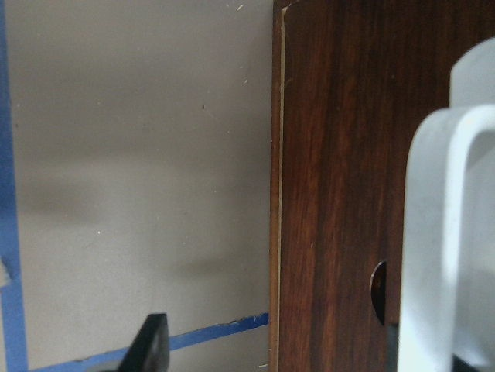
Gripper needs to face the spot at (448, 232). What's the shift across and up/down, in cm? 4.2 centimeters to the right; 5.2 centimeters up
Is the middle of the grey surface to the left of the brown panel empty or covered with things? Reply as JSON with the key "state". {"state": "empty"}
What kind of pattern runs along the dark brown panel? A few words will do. dark streaky wood grain
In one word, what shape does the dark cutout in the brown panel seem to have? Round
